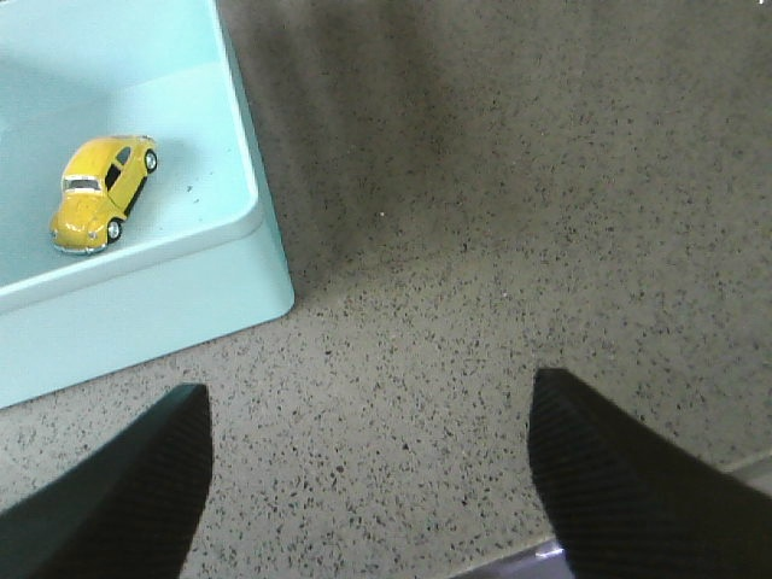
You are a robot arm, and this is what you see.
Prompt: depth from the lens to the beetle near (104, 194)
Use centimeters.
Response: 41.5 centimeters

